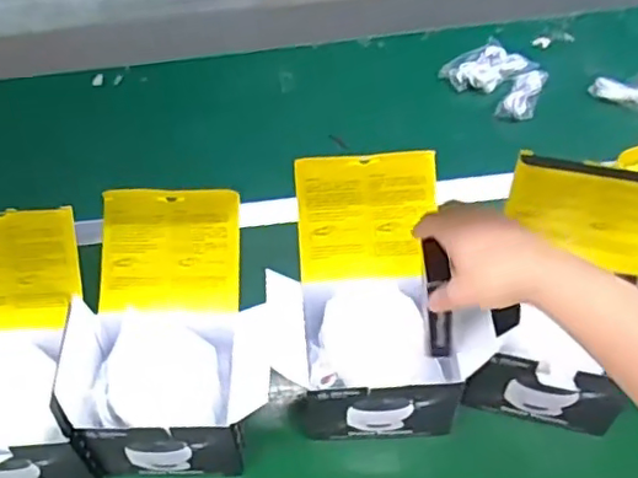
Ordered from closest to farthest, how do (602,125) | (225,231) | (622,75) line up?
(225,231), (602,125), (622,75)

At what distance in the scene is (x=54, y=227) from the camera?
65.2 cm

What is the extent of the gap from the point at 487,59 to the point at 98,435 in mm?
776

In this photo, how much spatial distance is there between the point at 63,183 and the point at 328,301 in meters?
0.54

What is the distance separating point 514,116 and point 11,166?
2.407 feet

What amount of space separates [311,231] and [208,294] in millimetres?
124

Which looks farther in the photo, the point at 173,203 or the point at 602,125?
the point at 602,125

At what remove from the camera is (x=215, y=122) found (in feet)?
3.55

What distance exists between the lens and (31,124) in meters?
1.02

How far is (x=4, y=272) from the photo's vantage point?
672 millimetres

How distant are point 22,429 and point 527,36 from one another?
0.92 meters

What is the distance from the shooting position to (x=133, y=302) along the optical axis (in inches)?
27.51

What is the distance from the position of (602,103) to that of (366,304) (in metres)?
0.52

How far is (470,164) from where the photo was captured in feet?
3.24

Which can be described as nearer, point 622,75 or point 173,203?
point 173,203

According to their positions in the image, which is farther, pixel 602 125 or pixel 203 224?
pixel 602 125

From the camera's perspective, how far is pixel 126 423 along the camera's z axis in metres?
0.67

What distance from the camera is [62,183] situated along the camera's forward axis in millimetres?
1039

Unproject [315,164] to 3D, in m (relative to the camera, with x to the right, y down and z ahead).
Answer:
(-0.004, -0.076, 0.707)

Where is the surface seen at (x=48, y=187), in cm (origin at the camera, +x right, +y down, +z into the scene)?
(-41.1, -7.9, 103.2)

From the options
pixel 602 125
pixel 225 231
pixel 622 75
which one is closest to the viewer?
pixel 225 231

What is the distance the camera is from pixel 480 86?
1044mm

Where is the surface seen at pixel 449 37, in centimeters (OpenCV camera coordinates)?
(20.3, -31.7, 112.2)
